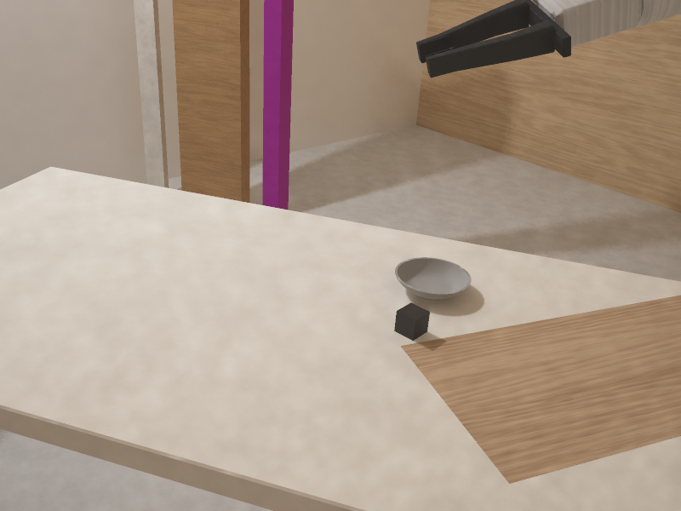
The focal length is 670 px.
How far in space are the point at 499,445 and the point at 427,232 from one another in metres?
2.062

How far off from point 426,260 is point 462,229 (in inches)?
72.66

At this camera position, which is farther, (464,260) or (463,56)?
(464,260)

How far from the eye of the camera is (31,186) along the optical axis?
105.6 centimetres

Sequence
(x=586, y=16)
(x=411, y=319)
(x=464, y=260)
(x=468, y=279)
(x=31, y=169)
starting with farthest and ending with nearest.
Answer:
1. (x=31, y=169)
2. (x=464, y=260)
3. (x=468, y=279)
4. (x=411, y=319)
5. (x=586, y=16)

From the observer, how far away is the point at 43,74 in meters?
2.450

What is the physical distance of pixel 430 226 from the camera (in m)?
2.676

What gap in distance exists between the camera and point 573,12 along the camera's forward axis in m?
0.471

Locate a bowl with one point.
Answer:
(432, 278)

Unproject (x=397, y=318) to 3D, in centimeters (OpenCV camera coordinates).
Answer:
(6.3, 6.9, 74.2)

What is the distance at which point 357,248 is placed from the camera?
3.057 ft

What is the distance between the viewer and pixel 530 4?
1.658 feet

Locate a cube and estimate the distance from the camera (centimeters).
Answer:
[412,321], 72.8 centimeters

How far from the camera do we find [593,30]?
1.582ft

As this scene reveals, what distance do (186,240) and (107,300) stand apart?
0.175 meters

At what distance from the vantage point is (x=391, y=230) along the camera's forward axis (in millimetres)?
992

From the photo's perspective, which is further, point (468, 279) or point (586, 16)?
point (468, 279)

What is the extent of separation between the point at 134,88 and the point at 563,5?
8.173 feet

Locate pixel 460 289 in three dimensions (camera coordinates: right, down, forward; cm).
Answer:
(14.2, 4.1, 80.0)
